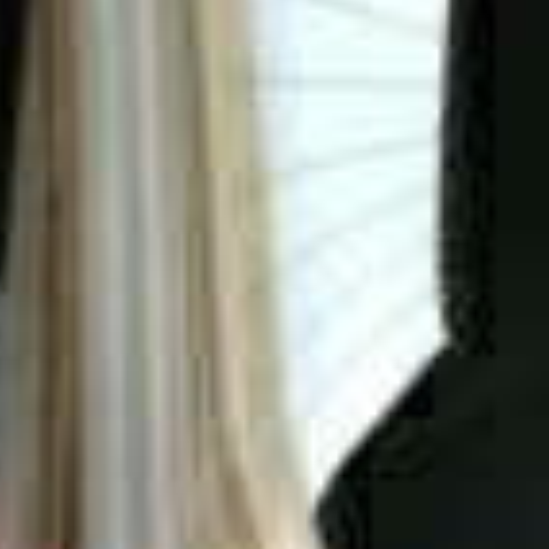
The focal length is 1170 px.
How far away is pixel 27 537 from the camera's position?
3.25 inches

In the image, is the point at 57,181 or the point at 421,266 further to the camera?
the point at 421,266

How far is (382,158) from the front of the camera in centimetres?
15.2

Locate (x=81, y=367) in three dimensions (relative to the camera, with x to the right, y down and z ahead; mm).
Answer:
(-12, 6, 76)

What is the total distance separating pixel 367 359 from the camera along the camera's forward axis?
148 millimetres

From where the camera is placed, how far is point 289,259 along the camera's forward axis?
4.40 inches

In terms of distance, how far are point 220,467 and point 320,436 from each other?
5.0 centimetres

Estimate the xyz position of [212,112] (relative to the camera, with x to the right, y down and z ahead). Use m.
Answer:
(-0.004, -0.010, 0.072)

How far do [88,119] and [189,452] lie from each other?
2.2 centimetres

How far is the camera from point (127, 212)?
7.3 centimetres

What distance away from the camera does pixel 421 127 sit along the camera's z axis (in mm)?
179

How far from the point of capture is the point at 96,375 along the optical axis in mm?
75

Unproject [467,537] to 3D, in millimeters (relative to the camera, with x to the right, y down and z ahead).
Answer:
(99, 134, 593)

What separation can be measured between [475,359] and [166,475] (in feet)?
1.589

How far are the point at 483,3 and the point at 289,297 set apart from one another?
0.396m

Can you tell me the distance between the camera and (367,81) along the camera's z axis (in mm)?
140

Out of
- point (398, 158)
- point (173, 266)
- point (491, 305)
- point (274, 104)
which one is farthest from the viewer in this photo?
point (491, 305)

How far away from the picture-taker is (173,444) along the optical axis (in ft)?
0.248

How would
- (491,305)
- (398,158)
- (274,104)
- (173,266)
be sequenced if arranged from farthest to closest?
(491,305)
(398,158)
(274,104)
(173,266)

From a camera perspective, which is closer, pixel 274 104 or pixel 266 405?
pixel 266 405

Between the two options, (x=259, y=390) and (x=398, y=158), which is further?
(x=398, y=158)

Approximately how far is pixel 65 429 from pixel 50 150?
18 mm

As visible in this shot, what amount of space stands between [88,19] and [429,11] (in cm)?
11.7
